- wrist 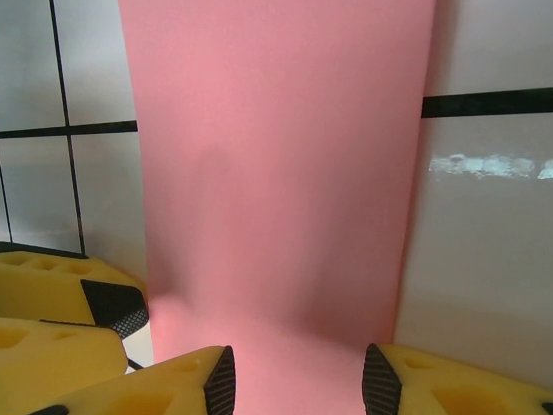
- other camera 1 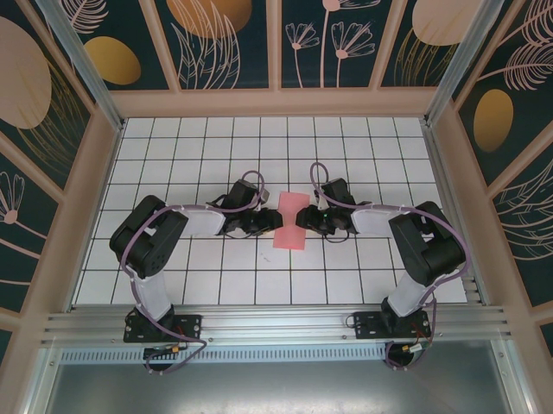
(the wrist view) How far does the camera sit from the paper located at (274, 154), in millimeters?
About 102mm
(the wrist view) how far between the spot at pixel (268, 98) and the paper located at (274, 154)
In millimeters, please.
About 14mm
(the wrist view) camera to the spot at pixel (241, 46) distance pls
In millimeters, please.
About 104mm
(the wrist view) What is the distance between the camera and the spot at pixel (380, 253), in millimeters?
About 86mm
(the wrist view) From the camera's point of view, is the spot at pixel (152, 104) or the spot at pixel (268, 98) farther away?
The spot at pixel (152, 104)
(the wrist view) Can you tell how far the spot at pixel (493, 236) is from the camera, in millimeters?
About 71mm
